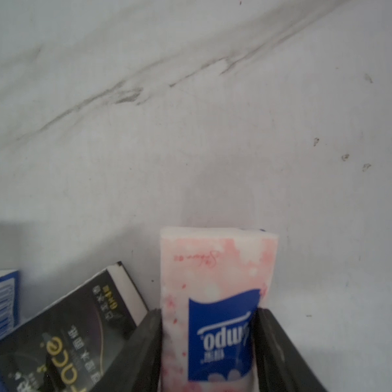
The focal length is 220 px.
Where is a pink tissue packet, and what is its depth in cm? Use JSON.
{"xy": [216, 268], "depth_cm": 8.1}
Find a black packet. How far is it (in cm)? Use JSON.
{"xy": [66, 335], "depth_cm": 9.7}
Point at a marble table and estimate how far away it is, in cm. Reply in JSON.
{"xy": [379, 203], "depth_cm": 12.1}
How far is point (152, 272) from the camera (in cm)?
11.9
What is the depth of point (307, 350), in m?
0.117
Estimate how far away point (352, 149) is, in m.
0.122
